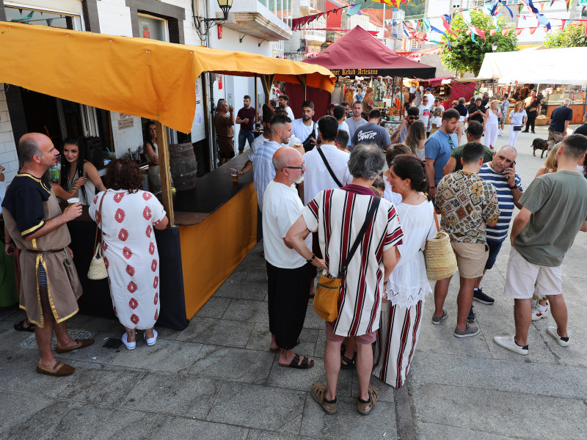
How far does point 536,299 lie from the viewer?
4.45 m

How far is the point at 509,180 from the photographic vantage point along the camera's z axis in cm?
384

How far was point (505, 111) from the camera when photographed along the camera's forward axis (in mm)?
18909

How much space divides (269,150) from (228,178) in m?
1.37

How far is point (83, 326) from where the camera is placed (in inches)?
158

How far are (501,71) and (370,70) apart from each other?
23.5ft

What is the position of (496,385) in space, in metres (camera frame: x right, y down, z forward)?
(1.63, 1.33, 3.33)

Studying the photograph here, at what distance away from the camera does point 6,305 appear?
4.06m

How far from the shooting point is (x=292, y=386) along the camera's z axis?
3248 mm

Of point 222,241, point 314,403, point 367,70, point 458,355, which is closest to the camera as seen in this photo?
point 314,403

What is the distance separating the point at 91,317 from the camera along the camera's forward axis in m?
4.17

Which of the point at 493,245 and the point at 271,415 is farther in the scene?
the point at 493,245

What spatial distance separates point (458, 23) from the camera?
30.5m

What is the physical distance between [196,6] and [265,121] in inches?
205

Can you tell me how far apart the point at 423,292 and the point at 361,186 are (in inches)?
40.9

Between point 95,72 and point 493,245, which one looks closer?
point 95,72

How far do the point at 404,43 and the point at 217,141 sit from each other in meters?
65.2

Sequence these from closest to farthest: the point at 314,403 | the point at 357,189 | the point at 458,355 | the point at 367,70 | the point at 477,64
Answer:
the point at 357,189 < the point at 314,403 < the point at 458,355 < the point at 367,70 < the point at 477,64

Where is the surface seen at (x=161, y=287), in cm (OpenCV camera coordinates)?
(-125, 64, 386)

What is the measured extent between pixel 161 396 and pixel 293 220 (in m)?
1.67

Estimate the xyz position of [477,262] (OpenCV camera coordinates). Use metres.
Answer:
(1.66, 0.39, 3.73)

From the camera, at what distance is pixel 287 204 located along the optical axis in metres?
3.09
